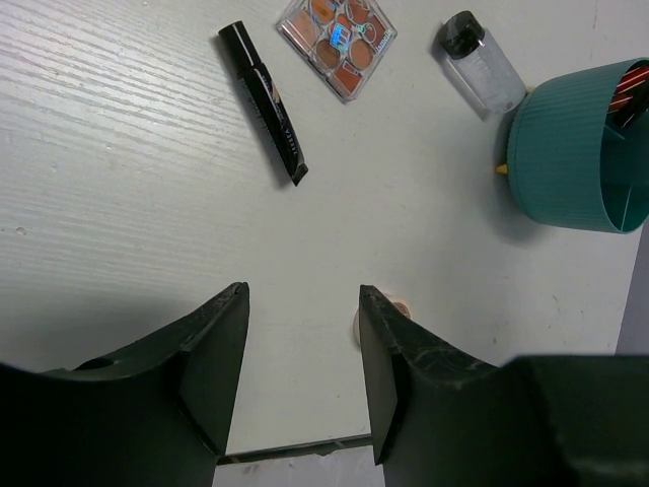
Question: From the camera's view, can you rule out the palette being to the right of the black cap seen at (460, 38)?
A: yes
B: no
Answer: A

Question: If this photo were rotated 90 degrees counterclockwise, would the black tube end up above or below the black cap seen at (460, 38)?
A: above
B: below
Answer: B

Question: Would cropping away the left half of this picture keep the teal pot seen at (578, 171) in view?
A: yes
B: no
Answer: A

